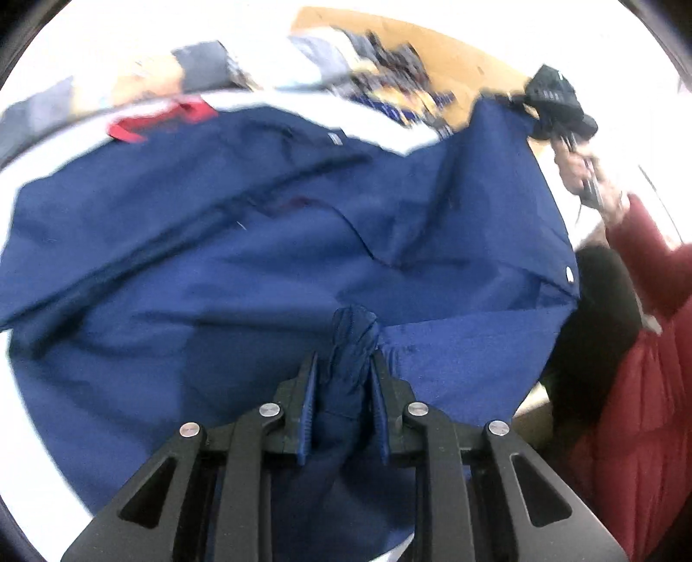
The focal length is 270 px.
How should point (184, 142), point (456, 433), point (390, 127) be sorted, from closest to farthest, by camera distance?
point (456, 433) → point (184, 142) → point (390, 127)

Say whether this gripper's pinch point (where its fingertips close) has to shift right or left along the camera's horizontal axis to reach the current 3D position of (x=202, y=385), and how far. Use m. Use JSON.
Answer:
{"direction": "left", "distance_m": 0.073}

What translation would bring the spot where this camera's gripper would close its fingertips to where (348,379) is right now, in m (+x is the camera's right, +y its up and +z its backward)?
(0.002, -0.002, 0.024)

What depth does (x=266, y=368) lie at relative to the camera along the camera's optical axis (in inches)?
5.43

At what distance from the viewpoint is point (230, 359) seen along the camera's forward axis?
133 mm

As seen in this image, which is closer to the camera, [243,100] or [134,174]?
[134,174]

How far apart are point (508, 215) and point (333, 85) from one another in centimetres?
77.7

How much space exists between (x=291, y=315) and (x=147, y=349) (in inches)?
3.57

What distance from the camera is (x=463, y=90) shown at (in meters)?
0.653

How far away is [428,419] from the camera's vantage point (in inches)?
2.69

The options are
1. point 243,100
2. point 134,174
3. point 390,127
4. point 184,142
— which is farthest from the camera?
point 390,127

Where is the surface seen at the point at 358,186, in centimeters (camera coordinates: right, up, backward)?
(1.5, 11.1, -26.8)

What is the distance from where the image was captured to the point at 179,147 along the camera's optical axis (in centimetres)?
21.4

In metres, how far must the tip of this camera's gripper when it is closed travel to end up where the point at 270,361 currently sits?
0.043

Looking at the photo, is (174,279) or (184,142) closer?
(174,279)

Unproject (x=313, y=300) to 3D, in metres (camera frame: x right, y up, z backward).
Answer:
(-0.020, -0.007, -0.175)

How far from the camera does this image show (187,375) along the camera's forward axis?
0.118 m

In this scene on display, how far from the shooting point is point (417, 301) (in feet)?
0.652

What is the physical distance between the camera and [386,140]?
518 millimetres

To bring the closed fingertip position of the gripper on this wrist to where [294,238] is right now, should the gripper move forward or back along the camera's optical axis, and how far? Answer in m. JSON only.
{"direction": "forward", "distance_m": 0.066}

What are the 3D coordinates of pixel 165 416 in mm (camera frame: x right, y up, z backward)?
(-90, -63, -101)

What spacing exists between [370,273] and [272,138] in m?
0.230

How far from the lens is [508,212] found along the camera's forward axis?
0.213m

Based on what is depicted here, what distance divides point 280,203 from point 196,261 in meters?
0.095

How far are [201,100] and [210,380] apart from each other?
477 mm

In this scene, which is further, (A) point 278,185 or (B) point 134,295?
(A) point 278,185

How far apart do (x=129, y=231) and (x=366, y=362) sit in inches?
7.13
